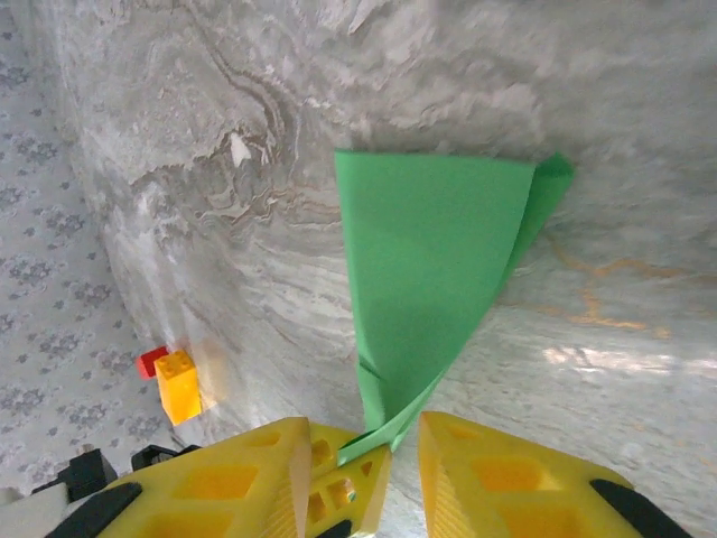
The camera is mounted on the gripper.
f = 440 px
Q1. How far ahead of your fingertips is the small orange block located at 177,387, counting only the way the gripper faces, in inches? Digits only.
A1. 11.5

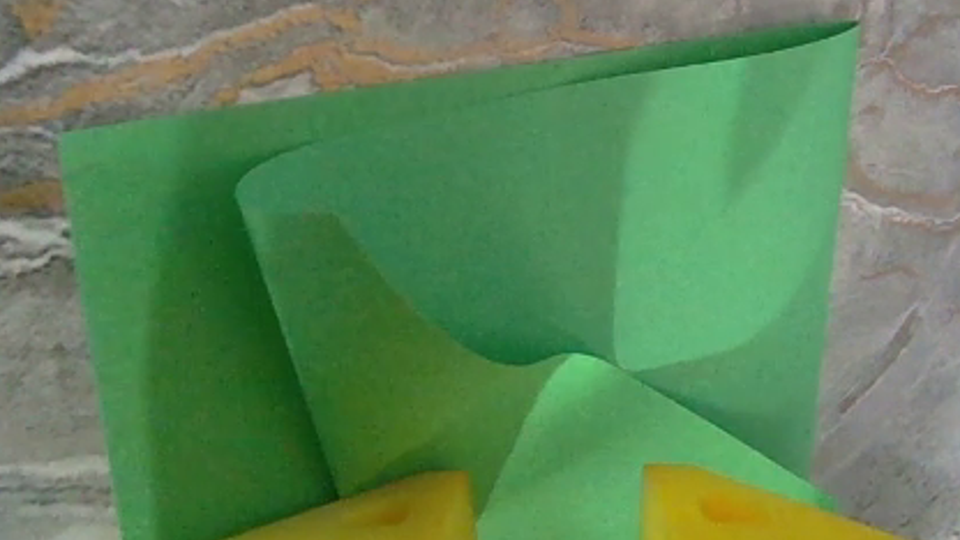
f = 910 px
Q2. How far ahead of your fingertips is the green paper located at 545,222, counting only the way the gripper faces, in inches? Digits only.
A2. 0.4

